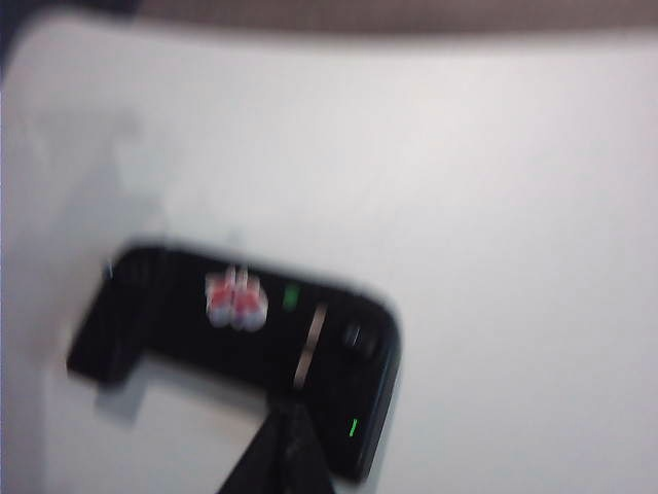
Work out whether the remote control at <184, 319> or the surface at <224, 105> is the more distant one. the surface at <224, 105>
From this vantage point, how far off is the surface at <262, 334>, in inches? ~11.9 in
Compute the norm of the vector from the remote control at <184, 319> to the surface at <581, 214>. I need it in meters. ~0.263 m
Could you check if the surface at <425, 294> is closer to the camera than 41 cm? yes
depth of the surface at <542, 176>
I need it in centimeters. ~29.8 cm
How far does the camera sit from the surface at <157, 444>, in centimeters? ~34.0 cm
